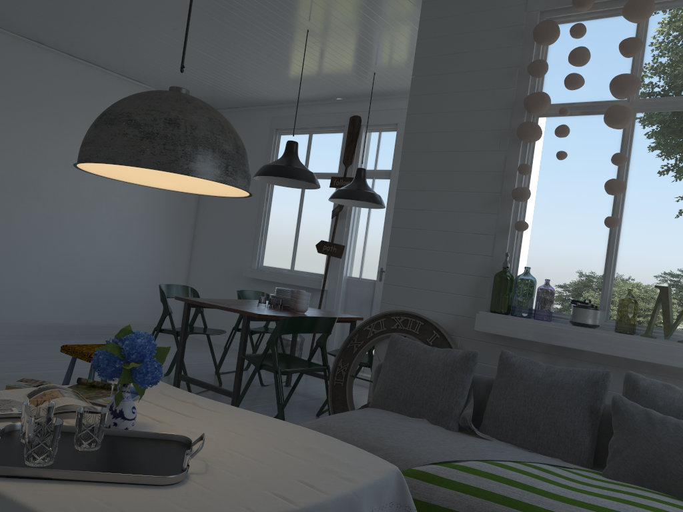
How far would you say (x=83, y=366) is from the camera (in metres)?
6.23

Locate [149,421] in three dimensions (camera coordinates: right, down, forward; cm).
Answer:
(-72, 58, 221)

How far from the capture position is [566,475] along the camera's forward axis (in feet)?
9.28

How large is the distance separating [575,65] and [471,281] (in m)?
1.56

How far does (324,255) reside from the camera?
8.06 m

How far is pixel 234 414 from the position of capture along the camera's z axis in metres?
2.46

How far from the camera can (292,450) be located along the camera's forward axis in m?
2.08

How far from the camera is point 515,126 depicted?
4071 mm

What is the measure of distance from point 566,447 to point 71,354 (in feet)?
10.9

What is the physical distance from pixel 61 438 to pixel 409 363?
2267 millimetres

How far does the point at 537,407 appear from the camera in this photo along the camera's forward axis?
3.26 meters

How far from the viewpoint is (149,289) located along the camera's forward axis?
29.7ft

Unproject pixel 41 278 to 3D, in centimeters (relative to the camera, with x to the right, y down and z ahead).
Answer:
(-392, 15, 773)

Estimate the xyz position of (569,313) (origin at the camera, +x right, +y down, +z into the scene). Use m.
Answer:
(1.47, 0.30, 3.83)

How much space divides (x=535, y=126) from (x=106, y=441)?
319 centimetres

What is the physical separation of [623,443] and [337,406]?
2.18 metres

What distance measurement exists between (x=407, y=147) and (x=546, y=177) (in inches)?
43.3

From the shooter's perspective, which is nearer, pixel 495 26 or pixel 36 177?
pixel 495 26

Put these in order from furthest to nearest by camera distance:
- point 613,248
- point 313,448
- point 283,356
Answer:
point 283,356
point 613,248
point 313,448

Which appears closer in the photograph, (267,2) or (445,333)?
(445,333)

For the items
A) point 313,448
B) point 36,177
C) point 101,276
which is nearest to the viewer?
point 313,448

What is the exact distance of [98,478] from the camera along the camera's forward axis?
5.17ft

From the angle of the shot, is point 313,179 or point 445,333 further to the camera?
point 313,179
